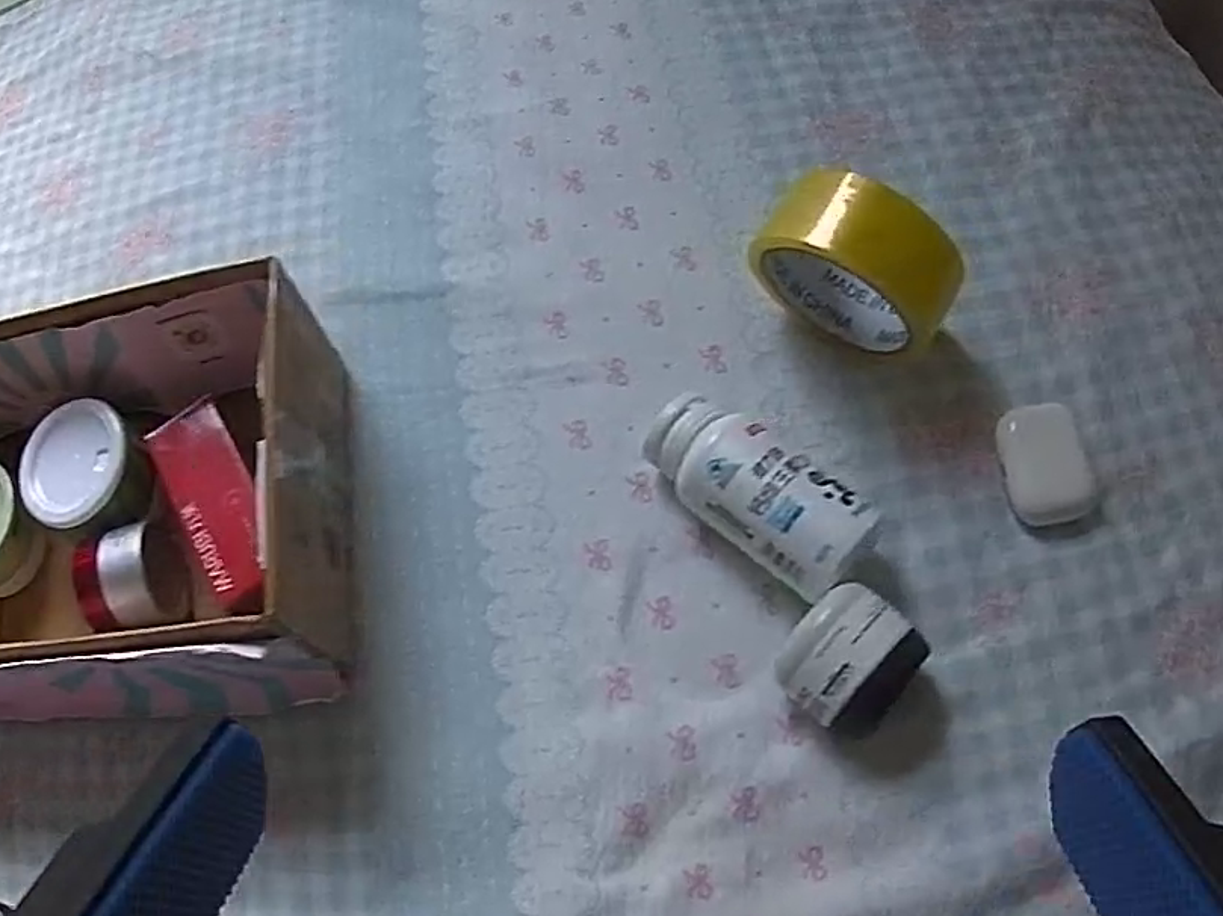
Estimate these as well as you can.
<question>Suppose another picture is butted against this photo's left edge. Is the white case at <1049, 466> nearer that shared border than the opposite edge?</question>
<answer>No.</answer>
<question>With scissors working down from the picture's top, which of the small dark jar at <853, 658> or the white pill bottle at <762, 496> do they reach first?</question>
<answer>The white pill bottle.</answer>
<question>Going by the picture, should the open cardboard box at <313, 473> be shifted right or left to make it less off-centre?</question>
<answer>Right.</answer>
